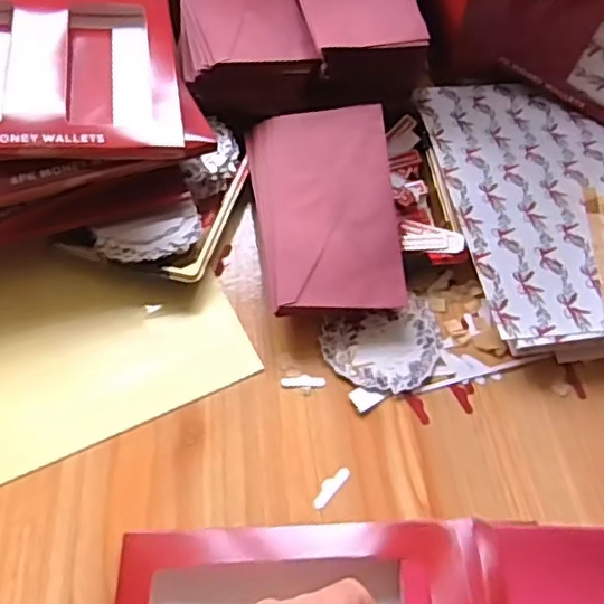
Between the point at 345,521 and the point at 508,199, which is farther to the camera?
the point at 508,199

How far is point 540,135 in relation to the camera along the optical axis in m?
0.577

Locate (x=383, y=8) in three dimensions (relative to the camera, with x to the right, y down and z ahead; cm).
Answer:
(6.9, -24.9, 55.5)

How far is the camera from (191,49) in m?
0.544

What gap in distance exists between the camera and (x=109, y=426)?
451 millimetres

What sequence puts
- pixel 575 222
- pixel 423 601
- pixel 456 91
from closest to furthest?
pixel 423 601 → pixel 575 222 → pixel 456 91

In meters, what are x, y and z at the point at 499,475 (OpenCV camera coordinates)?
(0.123, 0.106, 0.441)

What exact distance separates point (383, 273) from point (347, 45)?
0.656ft

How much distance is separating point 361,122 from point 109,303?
0.238 metres

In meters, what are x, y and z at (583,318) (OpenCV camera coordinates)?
(0.195, 0.010, 0.475)

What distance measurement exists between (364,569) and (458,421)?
0.118 m

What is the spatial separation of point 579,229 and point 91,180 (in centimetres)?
36.3

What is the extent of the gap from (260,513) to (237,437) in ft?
0.159

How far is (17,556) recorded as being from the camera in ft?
1.328

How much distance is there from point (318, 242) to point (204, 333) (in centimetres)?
10.3

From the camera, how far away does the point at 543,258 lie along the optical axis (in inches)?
19.82

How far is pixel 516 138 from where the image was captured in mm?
573

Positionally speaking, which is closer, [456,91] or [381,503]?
[381,503]

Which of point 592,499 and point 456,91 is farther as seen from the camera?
point 456,91

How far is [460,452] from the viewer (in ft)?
1.473

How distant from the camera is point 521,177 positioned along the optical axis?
1.800 ft

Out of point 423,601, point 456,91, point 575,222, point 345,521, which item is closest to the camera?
point 423,601

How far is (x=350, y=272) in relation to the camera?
19.04 inches
